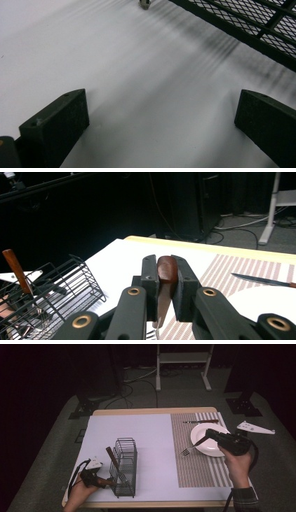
Operator: Along the viewing direction, how far away is the knife seen at <262, 280>, in millimetres? Number only.
Robot: 332
Operator: How far is the brown wooden handle seen at <166, 263> from me, looking through this camera, in millimetres? Number only.
Robot: 91
Operator: How far from the camera would you say the surface at <254, 296> is, in millimetres? Number only.
Robot: 273
Operator: What distance separates the surface at <28, 299> from the camera, in millimetres? Number only.
Robot: 399
